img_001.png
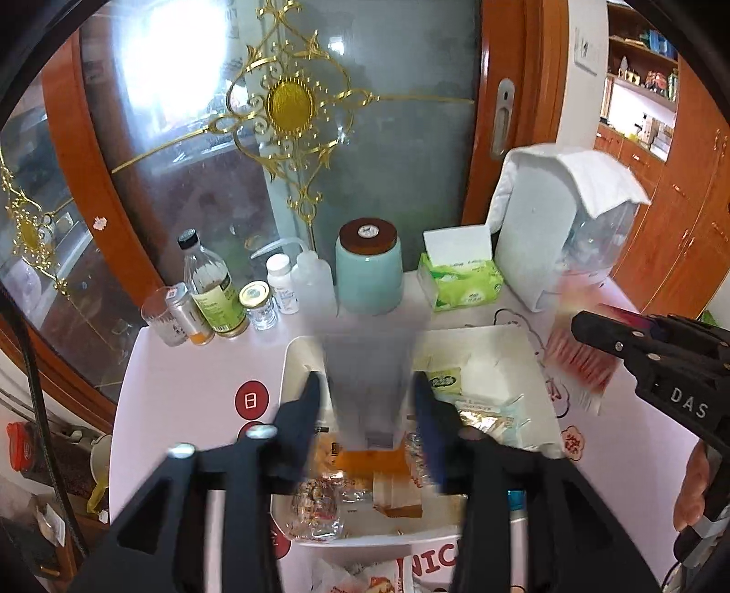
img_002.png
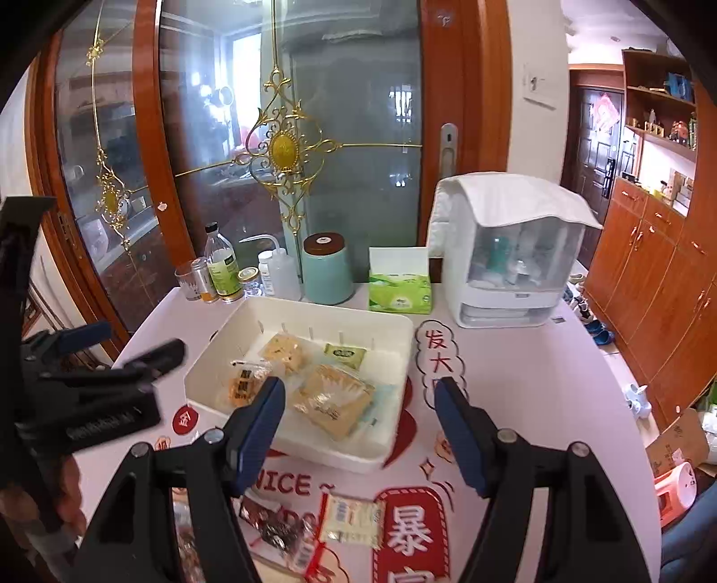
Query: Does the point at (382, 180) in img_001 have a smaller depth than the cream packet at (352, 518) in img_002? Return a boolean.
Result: False
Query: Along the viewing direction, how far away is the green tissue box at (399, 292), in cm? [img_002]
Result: About 54.1 centimeters.
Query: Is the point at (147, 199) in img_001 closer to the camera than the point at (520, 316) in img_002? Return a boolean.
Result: True
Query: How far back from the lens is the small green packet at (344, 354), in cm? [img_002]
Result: About 46.6 centimeters.
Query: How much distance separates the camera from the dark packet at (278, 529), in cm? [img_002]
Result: About 24.6 centimeters.
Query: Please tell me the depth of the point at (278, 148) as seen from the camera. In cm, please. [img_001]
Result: About 33.9 centimeters.
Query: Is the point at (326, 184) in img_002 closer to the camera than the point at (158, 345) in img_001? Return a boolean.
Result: False
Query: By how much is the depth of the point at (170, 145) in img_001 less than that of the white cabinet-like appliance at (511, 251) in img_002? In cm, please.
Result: 14.8 centimeters.
